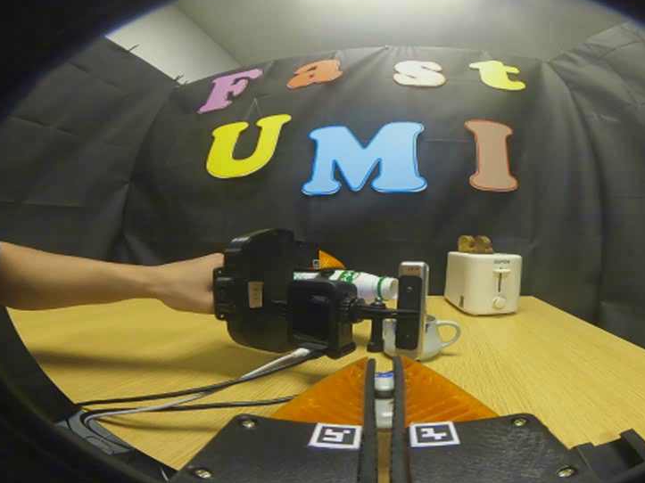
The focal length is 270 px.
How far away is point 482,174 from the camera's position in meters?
0.70

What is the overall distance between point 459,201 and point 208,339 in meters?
0.75

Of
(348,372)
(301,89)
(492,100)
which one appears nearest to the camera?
(348,372)

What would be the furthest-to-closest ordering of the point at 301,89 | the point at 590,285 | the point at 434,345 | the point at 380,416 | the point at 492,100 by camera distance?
1. the point at 301,89
2. the point at 492,100
3. the point at 590,285
4. the point at 434,345
5. the point at 380,416

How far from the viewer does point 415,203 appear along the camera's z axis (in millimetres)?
747

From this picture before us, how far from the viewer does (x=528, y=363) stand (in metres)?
0.24

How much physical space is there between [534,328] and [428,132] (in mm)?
709

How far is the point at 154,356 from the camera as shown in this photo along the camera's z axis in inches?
11.29

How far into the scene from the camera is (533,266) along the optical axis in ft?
2.10

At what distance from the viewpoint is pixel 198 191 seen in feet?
2.99

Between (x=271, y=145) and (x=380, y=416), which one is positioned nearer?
(x=380, y=416)

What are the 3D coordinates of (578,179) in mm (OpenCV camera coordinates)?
(869, -299, 574)

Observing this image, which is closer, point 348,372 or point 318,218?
point 348,372

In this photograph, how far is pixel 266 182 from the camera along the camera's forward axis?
2.819 feet

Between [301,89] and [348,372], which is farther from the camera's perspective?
[301,89]

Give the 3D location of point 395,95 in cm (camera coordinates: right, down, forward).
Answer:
(22.5, -59.7, 78.5)

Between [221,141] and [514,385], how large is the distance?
112.0cm

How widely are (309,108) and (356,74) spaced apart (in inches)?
10.20

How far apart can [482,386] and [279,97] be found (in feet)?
3.68

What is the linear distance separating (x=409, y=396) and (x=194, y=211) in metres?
0.99

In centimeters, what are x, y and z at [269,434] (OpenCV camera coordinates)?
(-2.0, 6.5, 6.0)

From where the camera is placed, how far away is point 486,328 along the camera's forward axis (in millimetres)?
408

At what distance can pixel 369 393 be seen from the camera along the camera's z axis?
94mm
